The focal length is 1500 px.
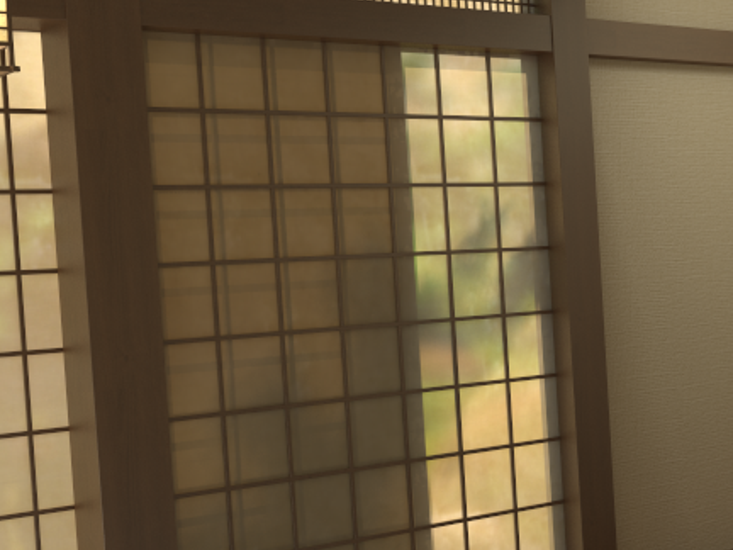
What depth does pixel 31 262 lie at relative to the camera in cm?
471

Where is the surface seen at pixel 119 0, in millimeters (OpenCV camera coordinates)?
(-765, -847, 4719)

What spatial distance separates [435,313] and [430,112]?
2.42 ft

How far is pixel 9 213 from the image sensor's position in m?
4.68

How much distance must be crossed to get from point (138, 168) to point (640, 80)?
2.43 meters

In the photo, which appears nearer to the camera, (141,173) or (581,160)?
(141,173)

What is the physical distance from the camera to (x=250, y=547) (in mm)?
5012

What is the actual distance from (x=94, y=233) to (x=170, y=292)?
37 cm

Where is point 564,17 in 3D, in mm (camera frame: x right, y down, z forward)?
(767, -994, 5883)

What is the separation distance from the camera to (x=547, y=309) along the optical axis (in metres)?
5.89

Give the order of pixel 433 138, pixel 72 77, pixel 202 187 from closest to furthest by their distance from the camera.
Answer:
pixel 72 77, pixel 202 187, pixel 433 138

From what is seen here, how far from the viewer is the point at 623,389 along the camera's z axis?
6.10 metres

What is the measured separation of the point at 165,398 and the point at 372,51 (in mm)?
1517

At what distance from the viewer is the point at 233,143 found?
16.6ft

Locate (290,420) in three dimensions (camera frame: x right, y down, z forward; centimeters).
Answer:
(-26, 50, 514)

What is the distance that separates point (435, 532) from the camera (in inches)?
216

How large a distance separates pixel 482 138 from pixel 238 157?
1101 millimetres

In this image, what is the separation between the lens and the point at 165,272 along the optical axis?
487 centimetres

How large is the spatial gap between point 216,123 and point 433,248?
1002 millimetres

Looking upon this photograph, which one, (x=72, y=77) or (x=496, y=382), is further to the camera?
(x=496, y=382)

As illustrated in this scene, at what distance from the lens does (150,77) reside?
4875 millimetres

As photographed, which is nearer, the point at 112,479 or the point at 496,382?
the point at 112,479

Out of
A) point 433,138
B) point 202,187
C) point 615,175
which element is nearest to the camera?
point 202,187
